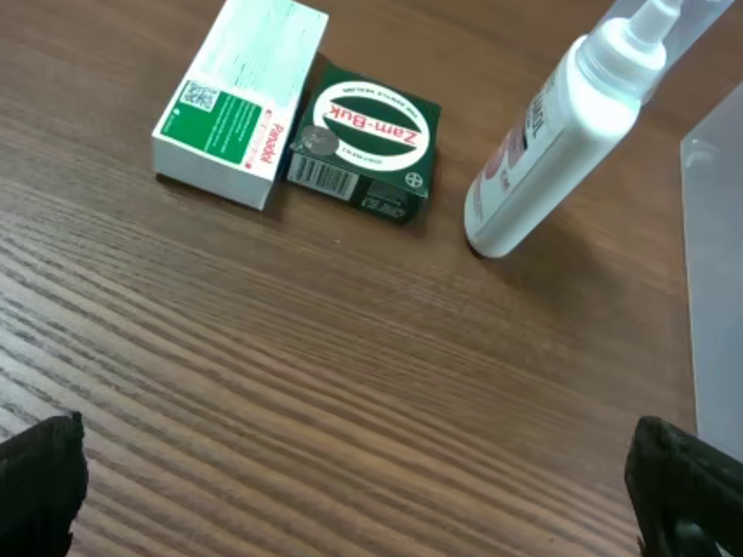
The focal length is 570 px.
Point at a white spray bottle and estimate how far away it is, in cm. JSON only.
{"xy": [585, 108], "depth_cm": 20.0}
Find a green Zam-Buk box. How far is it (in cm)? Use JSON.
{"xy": [364, 143], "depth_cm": 25.6}
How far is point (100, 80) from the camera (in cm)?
26.1
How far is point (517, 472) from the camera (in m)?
0.222
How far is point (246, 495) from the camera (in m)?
0.189
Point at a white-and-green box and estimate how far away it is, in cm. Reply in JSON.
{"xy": [225, 124], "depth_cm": 23.6}
